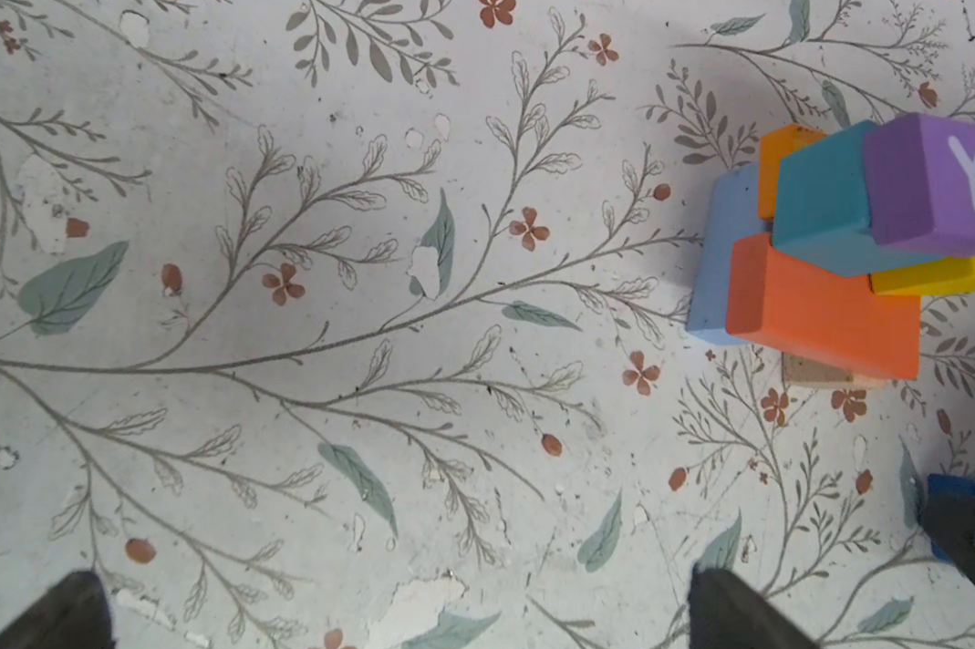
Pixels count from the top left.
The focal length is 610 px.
Should the TCP slide left or right to align with the orange bar seen at (806, 312)? Answer in JSON.

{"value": "right"}

By how much should the gripper move forward to bring its tips level with the orange bar seen at (806, 312), in millimeters? Answer in JSON.

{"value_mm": 96}

